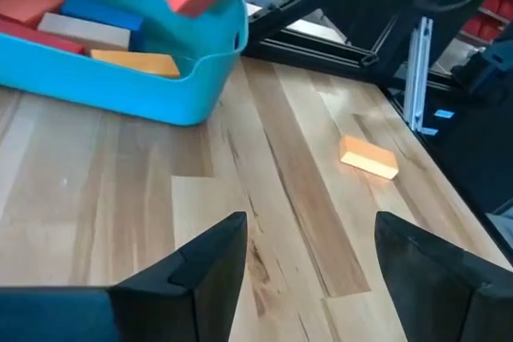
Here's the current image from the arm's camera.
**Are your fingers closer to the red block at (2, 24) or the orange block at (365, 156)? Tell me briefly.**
The orange block is closer.

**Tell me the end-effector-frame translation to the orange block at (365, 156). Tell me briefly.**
Shift 6.9 cm right, 3.4 cm down and 20.2 cm forward.

